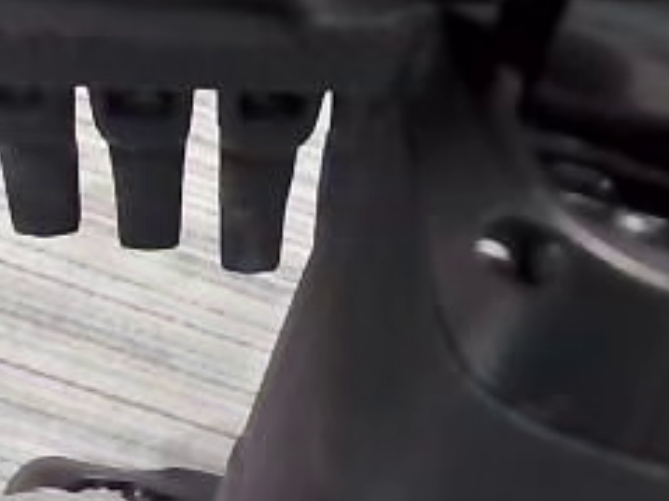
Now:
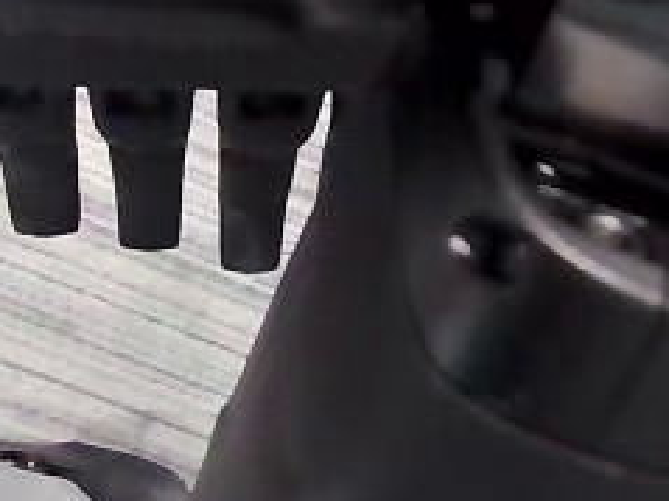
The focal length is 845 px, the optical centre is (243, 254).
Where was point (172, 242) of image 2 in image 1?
on the gripper
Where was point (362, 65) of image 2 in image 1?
on the gripper
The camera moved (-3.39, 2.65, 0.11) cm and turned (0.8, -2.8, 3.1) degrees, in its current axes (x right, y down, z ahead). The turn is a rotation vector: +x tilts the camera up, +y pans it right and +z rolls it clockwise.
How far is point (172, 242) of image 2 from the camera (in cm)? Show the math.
Same point in image 1: it moves with the camera, so can't triangulate
Estimated depth ≈ 8.0 cm
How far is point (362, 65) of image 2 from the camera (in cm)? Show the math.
Same point in image 1: it moves with the camera, so can't triangulate
Estimated depth ≈ 7.1 cm
